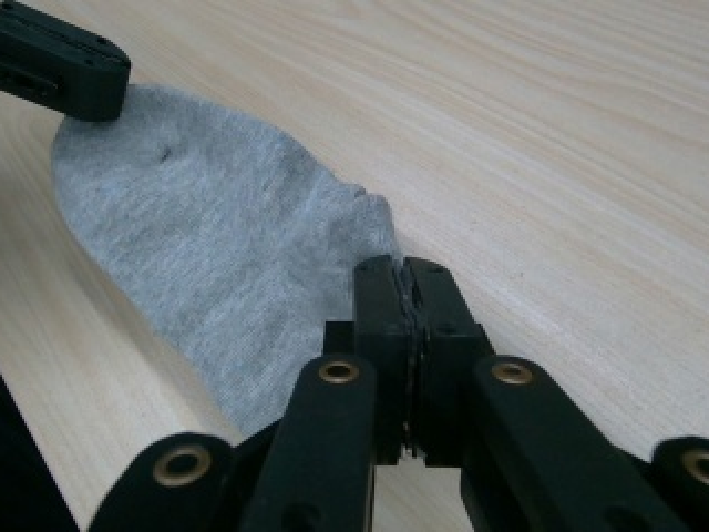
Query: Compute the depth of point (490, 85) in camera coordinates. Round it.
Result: About 22 centimeters.
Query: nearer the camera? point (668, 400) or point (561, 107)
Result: Looks like point (668, 400).
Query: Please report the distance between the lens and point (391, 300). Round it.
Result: About 9 centimeters.
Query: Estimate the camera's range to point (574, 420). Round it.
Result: That's 6 centimeters.
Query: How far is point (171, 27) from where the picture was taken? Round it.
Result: 29 centimeters from the camera.
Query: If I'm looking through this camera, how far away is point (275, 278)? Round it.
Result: Somewhere near 15 centimeters.
